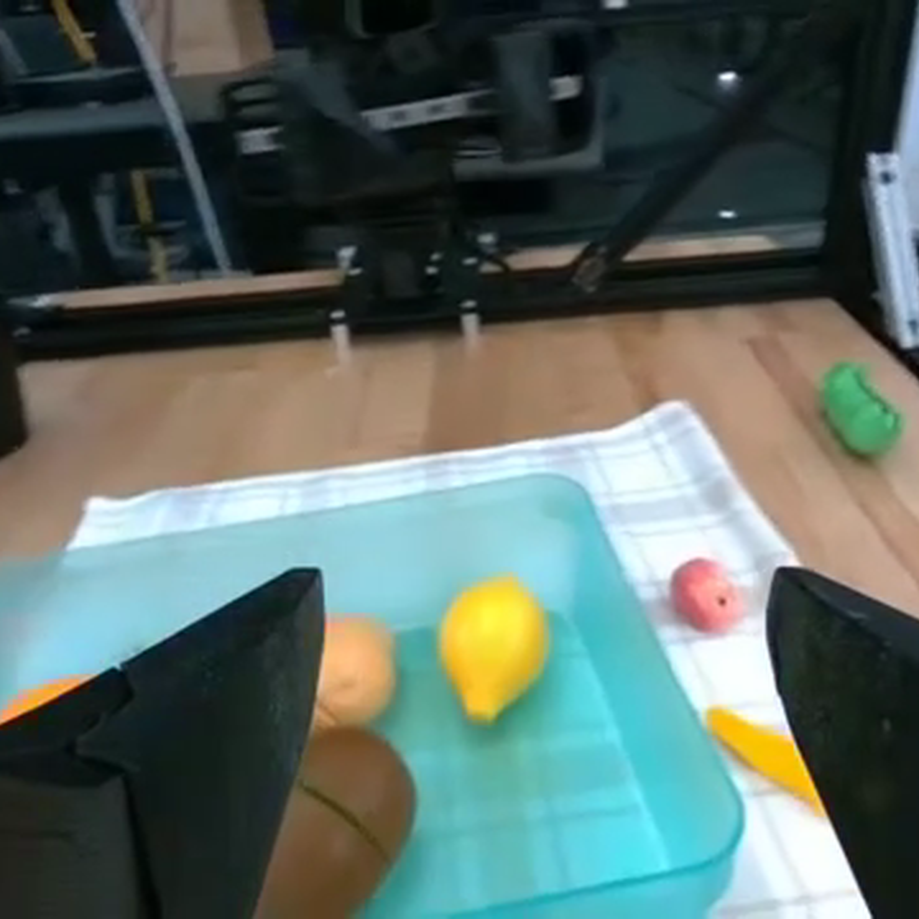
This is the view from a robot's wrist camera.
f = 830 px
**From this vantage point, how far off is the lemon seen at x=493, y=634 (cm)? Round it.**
32cm

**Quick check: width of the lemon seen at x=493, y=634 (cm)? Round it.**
4cm

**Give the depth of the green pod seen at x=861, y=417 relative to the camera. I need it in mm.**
468mm

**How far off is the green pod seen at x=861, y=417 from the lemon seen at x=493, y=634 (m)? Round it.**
0.27m

